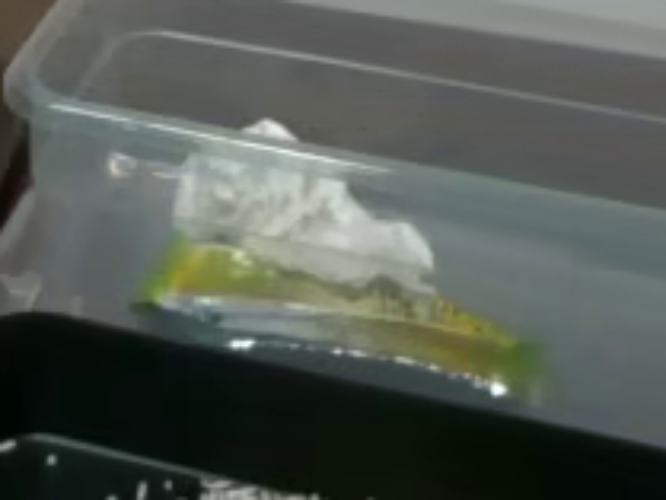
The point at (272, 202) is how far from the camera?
34.7cm.

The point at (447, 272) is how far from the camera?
37.7cm.

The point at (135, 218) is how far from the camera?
35.7cm.

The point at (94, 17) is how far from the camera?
34.5cm.

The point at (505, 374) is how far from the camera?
35.0cm.

